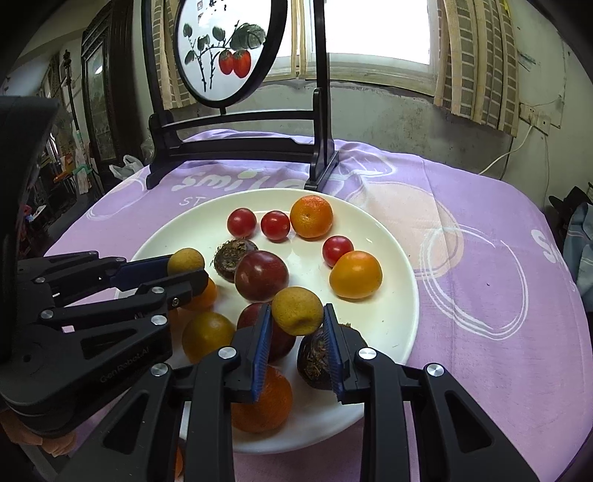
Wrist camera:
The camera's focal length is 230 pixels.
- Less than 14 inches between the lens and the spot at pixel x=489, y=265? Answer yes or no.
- yes
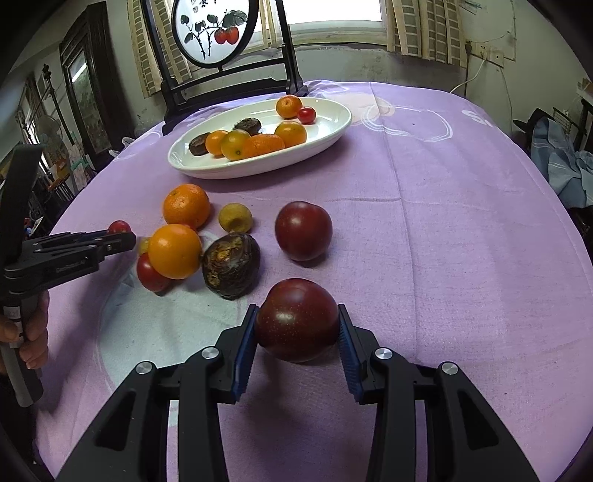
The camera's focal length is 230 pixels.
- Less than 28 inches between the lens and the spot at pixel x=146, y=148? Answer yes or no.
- yes
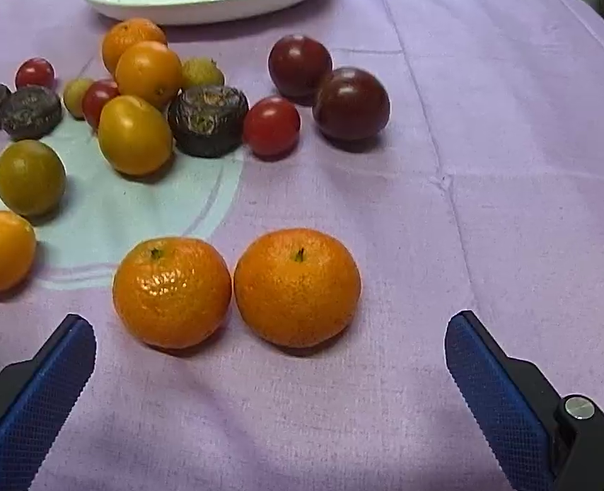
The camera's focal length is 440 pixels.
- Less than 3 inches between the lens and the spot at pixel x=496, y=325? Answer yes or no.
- no
